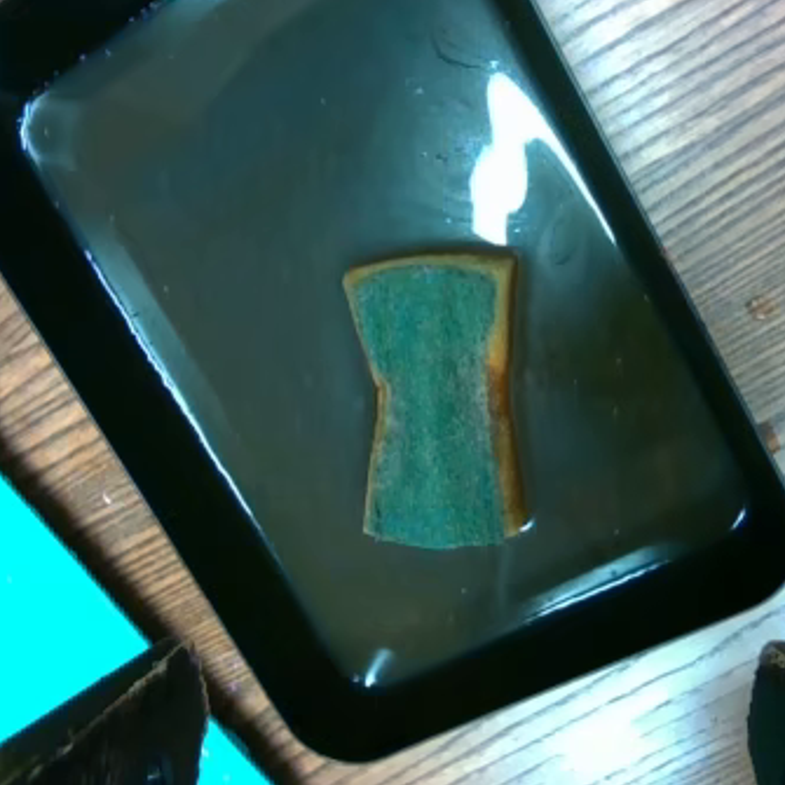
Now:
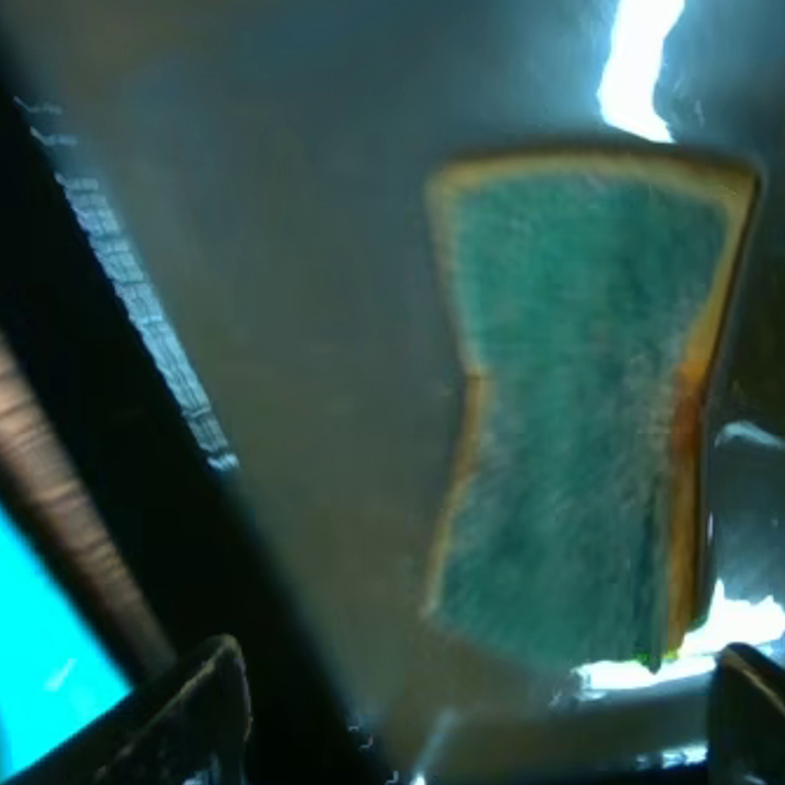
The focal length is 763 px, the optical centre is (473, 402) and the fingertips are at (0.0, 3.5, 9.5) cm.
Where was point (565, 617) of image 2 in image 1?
[443, 514]
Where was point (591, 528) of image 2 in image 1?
[451, 458]
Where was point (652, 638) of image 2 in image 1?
[494, 520]
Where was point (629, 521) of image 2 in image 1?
[472, 453]
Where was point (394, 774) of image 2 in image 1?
[355, 675]
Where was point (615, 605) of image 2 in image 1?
[471, 503]
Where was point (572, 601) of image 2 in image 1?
[446, 503]
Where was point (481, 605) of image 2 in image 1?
[395, 518]
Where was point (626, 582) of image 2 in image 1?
[476, 489]
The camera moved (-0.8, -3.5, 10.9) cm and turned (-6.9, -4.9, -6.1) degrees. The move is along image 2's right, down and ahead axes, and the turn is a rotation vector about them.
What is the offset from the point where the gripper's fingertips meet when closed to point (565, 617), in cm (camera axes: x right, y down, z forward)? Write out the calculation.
Same point in image 1: (443, 514)
Lens distortion: small
With the camera's turn undone = (443, 514) rotated by (6.9, 4.9, 6.1) degrees = (501, 421)
Disparity in y = 421 - 617 = -196 px
Pixels from centre = 421 - 402 = 19 px
Depth = (focal length * move down - pixels from centre * move ahead) / disparity = (763 * (-3.5) - 19 * 10.9) / (-196) = (-2670.5 - 207.1) / (-196) = -2877.6 / (-196) = 14.7 cm
Right of the camera = (x - centre x) * depth / focal length = (565 - 473) * 14.7 / 763 = 1.8 cm
Down from the camera = (y - centre y) * depth / focal length = (617 - 402) * 14.7 / 763 = 4.1 cm
From the fingertips = (right, down, depth) - fingertips = (1.8, 4.1, 14.7) - (0.0, 3.5, 9.5) = (1.8, 0.6, 5.2) cm
Would closing now pinch that exact spot? no
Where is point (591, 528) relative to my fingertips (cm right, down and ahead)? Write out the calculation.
Same point in image 1: (451, 458)
Lens distortion: small
With the camera's turn undone = (451, 458) rotated by (6.9, 4.9, 6.1) degrees = (515, 367)
Disparity in y = 367 - 528 = -161 px
Pixels from centre = 367 - 402 = -35 px
Depth = (focal length * move down - pixels from centre * move ahead) / disparity = (763 * (-3.5) - (-35) * 10.9) / (-161) = (-2670.5 - (-381.5)) / (-161) = -2289 / (-161) = 14.2 cm
Right of the camera = (x - centre x) * depth / focal length = (591 - 473) * 14.2 / 763 = 2.2 cm
Down from the camera = (y - centre y) * depth / focal length = (528 - 402) * 14.2 / 763 = 2.3 cm
From the fingertips = (right, down, depth) - fingertips = (2.2, 2.3, 14.2) - (0.0, 3.5, 9.5) = (2.2, -1.2, 4.7) cm
Would closing now pinch that exact spot? no
